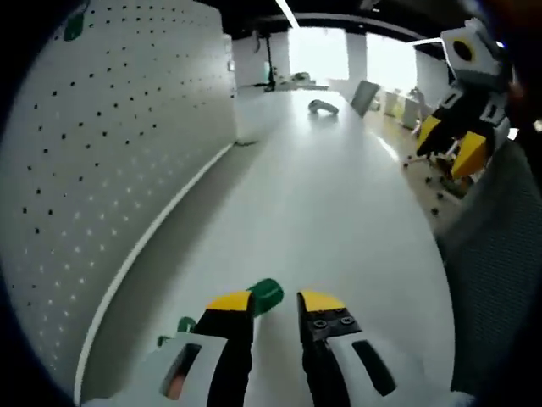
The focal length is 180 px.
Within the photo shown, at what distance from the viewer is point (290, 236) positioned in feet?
0.639

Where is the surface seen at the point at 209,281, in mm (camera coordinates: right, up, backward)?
(-63, -74, -160)

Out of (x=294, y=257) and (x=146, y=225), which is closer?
(x=294, y=257)

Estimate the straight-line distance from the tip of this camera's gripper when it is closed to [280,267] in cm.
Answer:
4.5

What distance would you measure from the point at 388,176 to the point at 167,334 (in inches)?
14.91

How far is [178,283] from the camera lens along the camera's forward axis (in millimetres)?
158

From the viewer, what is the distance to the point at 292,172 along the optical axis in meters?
0.295

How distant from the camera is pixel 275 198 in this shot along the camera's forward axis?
0.248 meters

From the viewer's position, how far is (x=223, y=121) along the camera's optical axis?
1.205 feet

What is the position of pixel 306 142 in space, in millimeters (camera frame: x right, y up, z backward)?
(79, 152, -397)

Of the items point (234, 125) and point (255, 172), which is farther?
point (234, 125)

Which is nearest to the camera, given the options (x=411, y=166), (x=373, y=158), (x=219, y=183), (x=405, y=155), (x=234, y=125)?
(x=219, y=183)

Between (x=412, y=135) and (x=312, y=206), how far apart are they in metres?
3.871

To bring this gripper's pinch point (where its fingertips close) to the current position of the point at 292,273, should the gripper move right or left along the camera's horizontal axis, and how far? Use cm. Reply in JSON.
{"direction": "right", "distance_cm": 2.1}

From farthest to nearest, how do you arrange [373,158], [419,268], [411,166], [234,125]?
[411,166]
[234,125]
[373,158]
[419,268]

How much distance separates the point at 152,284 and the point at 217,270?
0.082 metres

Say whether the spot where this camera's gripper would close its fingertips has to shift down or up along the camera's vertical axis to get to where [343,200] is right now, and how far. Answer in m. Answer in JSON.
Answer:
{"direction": "up", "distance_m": 0.060}

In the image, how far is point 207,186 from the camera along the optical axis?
0.291 meters

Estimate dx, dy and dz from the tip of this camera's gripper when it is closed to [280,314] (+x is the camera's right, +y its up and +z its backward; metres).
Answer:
(0.009, -0.039, -0.008)

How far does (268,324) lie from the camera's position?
0.126 m

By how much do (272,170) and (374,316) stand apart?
262 millimetres

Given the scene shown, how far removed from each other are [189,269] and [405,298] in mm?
222

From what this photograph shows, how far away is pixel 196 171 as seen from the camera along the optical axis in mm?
308

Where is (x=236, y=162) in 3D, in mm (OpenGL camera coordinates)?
(-72, 89, -345)

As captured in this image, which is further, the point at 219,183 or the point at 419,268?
the point at 219,183

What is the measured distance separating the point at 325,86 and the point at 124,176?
3335 mm

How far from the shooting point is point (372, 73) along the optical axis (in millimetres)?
3474
